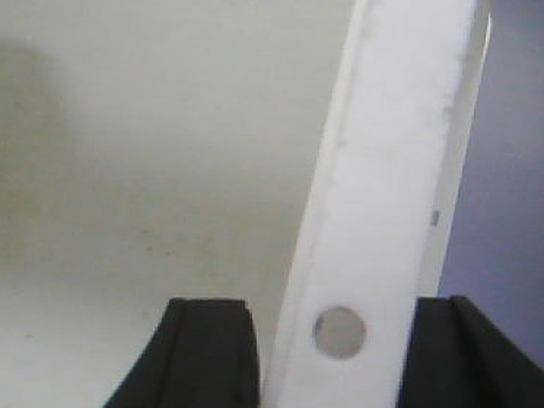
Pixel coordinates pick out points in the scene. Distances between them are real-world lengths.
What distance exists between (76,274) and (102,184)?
1.61 inches

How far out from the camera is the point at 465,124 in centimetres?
45.2

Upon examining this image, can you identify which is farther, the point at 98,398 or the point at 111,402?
the point at 98,398

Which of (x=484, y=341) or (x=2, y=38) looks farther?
(x=2, y=38)

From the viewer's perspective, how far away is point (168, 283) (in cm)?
32.3

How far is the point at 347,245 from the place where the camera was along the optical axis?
8.6 cm

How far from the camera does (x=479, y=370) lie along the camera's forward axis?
0.299ft

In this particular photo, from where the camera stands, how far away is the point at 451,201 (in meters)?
0.43

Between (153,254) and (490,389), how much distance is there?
250 millimetres

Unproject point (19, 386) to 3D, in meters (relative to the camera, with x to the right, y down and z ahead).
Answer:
(-0.109, 0.079, 0.328)

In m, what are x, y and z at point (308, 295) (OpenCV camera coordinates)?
(0.004, 0.011, 0.086)

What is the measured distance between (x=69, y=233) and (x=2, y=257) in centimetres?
3.1

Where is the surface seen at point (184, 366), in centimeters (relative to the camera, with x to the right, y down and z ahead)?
(-1.1, 2.0, 9.3)

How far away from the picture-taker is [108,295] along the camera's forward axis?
1.062 ft

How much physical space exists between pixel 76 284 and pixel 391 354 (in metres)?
0.26

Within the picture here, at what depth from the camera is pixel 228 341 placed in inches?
3.85

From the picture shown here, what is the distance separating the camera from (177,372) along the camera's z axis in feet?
0.30

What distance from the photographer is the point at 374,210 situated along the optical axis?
0.09m

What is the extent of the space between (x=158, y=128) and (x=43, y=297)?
3.49 inches

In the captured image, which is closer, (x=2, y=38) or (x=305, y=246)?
(x=305, y=246)

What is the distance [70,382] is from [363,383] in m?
0.27
